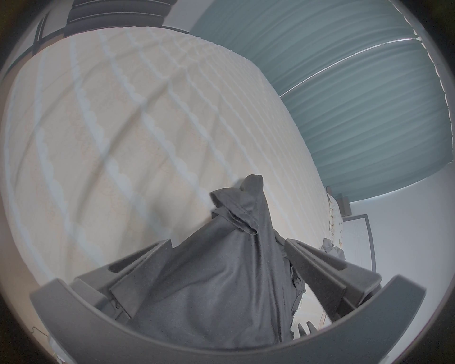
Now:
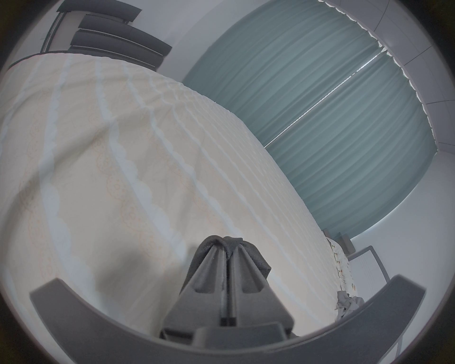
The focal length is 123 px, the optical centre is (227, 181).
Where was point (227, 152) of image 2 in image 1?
[240, 98]
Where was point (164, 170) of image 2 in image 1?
[202, 107]
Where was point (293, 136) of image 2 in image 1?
[310, 89]
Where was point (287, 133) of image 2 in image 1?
[304, 85]
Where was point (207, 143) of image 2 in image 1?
[225, 91]
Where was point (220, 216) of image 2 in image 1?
[233, 135]
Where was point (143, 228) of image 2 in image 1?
[196, 132]
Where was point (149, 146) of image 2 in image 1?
[191, 93]
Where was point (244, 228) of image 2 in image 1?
[248, 146]
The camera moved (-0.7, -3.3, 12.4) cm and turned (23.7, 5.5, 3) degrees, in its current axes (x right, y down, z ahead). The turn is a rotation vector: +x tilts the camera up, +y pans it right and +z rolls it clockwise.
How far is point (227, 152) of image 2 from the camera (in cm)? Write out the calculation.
Same point in image 1: (240, 98)
Lens distortion: too large to triangulate
Estimated depth ≈ 31.0 cm
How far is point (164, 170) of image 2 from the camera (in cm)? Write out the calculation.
Same point in image 1: (202, 107)
Lens distortion: too large to triangulate
Estimated depth ≈ 13.4 cm
